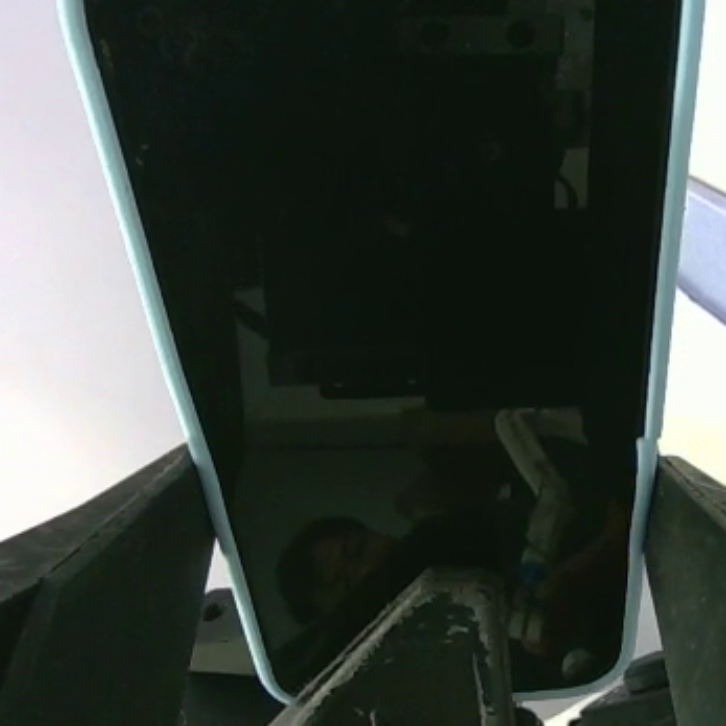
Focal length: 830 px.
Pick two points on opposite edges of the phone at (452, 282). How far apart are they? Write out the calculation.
True size ≈ 7.4 cm
Edges: (139, 282), (674, 282)
Size in the image = 674 − 139 = 535 px
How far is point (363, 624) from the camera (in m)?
0.148
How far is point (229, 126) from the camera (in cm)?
10.3
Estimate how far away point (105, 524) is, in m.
0.102
